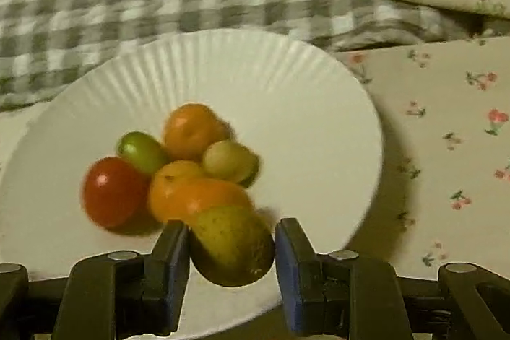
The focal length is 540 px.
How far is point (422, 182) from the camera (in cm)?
27.3
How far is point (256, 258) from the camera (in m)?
0.13
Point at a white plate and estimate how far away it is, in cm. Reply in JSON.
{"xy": [290, 100], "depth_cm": 31.0}
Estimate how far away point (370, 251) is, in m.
0.25
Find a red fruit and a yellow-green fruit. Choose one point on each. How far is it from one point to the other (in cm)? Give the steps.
Red fruit: at (113, 191), depth ≈ 27.3 cm
Yellow-green fruit: at (233, 250), depth ≈ 13.1 cm
Offset in the image plane ≈ 6.3 cm
Depth offset = 27.3 − 13.1 = 14.2 cm
Total distance = √(offset in the image plane² + depth offset²) = √(6.3² + 14.2²) = 15.5 cm
